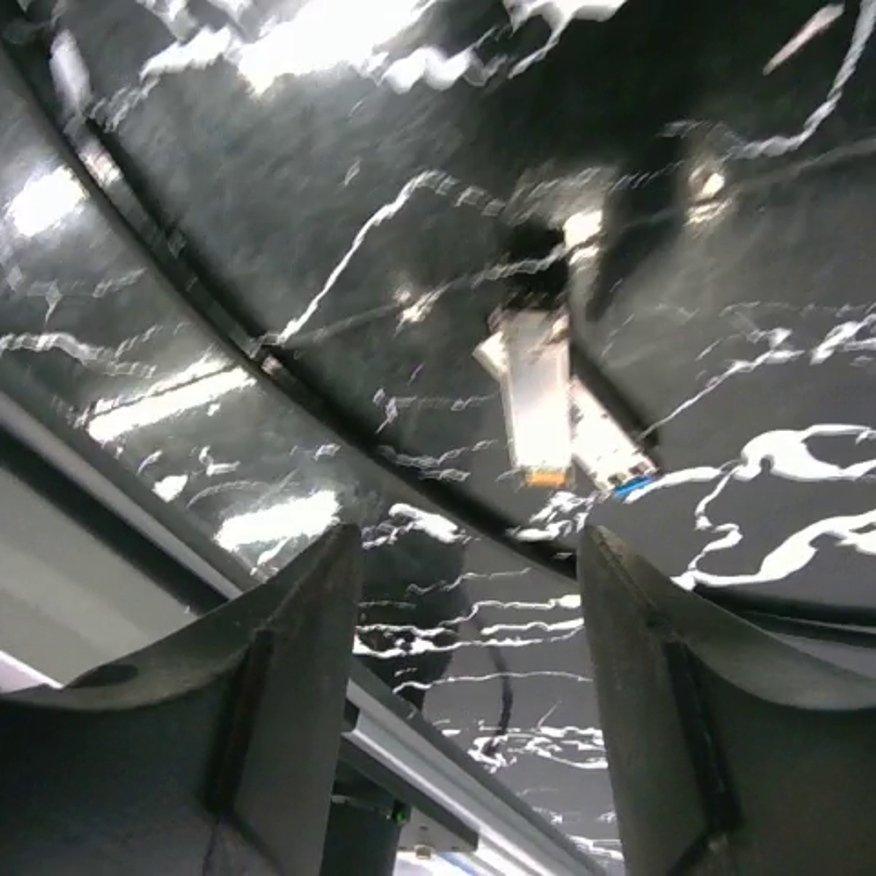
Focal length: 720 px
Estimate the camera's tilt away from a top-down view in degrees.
47
